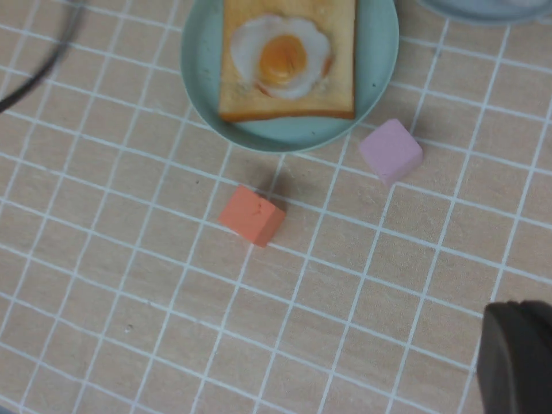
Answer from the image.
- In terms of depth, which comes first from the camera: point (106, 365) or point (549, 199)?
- Point (549, 199).
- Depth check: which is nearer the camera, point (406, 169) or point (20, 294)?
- Point (406, 169).
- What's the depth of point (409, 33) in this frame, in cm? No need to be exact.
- 44 cm.
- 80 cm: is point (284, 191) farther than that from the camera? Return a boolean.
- False
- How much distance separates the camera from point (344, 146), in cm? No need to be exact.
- 44 cm.
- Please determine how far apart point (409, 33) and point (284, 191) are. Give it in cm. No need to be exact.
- 17 cm.
